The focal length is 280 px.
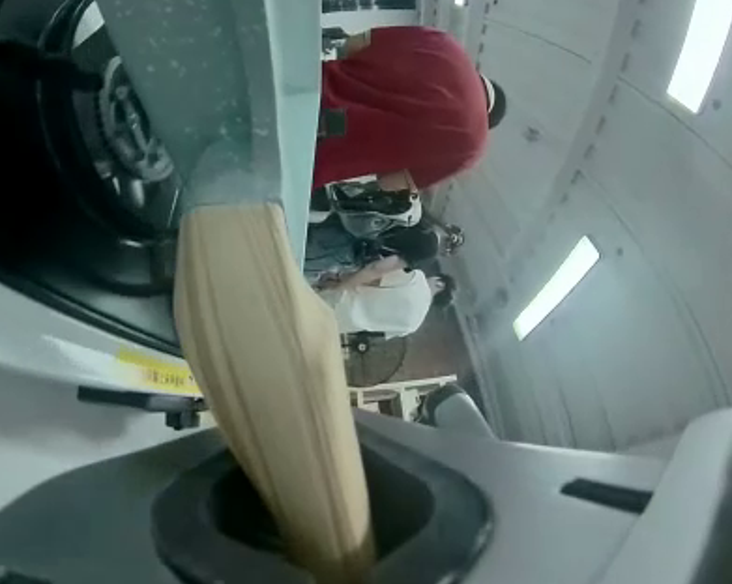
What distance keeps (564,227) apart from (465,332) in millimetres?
1574

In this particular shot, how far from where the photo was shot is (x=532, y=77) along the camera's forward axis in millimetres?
2044

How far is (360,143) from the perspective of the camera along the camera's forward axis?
666 mm

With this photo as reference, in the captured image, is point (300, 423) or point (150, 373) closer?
point (300, 423)

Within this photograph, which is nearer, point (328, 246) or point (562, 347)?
point (328, 246)

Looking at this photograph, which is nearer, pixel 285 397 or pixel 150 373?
pixel 285 397

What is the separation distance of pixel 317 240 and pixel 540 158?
2.305m

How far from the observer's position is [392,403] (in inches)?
98.43

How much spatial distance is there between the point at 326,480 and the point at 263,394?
0.029 meters

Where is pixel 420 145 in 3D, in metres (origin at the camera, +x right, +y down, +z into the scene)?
(0.151, -0.372, 0.681)

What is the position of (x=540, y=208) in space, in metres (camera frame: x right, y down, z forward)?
(1.596, -0.707, 2.400)

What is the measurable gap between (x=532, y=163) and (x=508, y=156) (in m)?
0.399

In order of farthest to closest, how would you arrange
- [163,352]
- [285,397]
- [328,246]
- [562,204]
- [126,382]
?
[562,204], [328,246], [163,352], [126,382], [285,397]

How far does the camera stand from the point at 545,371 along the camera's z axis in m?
2.475

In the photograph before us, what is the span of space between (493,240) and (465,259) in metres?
0.675

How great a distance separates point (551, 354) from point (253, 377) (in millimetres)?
2937

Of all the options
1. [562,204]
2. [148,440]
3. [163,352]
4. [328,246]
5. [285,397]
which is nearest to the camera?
[285,397]

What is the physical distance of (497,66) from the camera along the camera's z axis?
244.1cm

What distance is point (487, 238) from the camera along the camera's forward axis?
334.0 cm

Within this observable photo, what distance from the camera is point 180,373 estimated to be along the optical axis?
5.31 inches

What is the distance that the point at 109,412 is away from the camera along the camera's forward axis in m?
0.148

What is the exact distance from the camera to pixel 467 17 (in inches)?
89.63

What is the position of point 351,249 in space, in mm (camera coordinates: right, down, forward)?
(-65, -192, 1288)
